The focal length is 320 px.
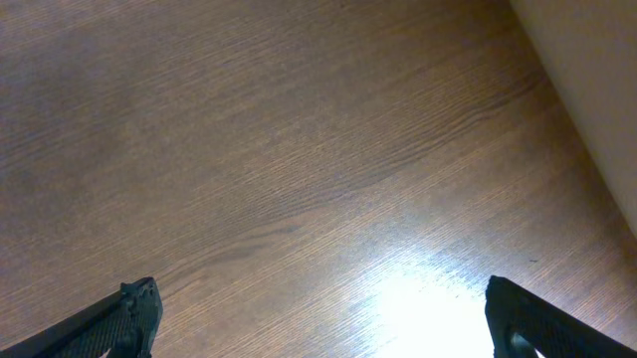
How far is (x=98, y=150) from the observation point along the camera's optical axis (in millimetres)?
304

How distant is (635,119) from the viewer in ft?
1.10

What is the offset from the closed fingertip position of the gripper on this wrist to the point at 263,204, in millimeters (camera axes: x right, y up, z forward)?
(-53, 8, 232)

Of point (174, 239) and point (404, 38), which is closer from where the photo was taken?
point (174, 239)

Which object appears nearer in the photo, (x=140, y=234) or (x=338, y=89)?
(x=140, y=234)

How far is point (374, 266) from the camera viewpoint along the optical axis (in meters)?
0.34

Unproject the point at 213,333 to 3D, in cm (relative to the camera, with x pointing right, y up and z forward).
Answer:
(-9.7, -14.9, 30.6)

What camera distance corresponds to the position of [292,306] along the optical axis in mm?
321

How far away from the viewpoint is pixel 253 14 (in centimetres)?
34.6

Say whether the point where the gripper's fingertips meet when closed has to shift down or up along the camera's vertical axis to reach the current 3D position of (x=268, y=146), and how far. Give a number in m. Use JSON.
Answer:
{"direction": "up", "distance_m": 0.067}

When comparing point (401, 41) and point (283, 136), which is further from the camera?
point (401, 41)

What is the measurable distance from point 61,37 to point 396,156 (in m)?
0.36

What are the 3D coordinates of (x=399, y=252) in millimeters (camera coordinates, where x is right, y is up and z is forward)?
(90, -80, 347)

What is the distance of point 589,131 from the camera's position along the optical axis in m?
0.39

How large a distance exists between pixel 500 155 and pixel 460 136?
0.06 metres

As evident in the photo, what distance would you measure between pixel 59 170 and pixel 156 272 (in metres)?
0.13

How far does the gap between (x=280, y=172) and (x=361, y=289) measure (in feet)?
0.49

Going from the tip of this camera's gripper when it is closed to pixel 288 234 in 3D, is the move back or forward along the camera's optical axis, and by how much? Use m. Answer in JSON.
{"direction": "forward", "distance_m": 0.233}

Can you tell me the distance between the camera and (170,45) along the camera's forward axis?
12.85 inches

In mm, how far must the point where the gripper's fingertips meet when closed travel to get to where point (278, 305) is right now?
245

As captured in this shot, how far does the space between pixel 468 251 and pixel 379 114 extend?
0.18 m

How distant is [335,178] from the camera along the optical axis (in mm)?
343

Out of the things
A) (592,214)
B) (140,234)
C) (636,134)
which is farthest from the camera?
(592,214)

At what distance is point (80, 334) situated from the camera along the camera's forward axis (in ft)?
0.22

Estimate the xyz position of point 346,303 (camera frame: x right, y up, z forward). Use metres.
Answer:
(0.032, -0.130, 0.331)

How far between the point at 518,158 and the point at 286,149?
0.914 feet

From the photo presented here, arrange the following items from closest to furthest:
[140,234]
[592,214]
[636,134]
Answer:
[140,234]
[636,134]
[592,214]
